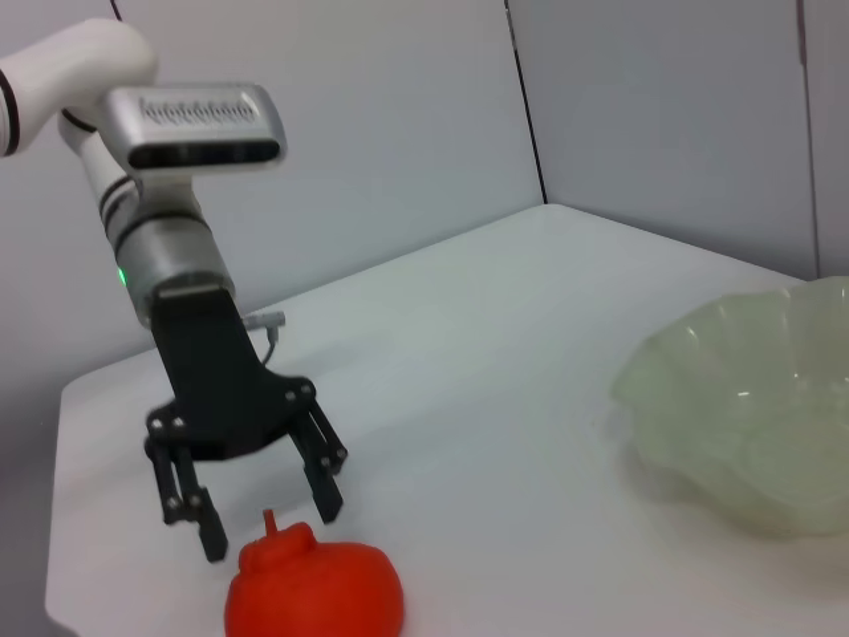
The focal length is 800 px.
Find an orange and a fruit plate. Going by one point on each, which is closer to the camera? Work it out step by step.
Orange: pixel (315, 592), depth ≈ 37.1 cm
Fruit plate: pixel (744, 400), depth ≈ 50.6 cm
Comparison: 37.1 < 50.6
Answer: orange
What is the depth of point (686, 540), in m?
0.424
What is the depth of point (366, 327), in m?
0.785
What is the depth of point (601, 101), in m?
0.832
